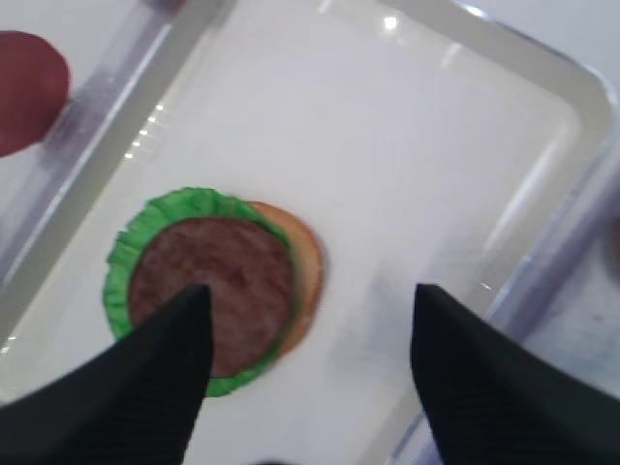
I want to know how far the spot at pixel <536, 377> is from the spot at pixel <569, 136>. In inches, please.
8.8
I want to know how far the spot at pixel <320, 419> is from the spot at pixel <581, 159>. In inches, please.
8.1
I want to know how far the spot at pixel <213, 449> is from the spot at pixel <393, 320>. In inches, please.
5.3
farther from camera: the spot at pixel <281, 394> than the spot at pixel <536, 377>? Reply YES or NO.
YES.
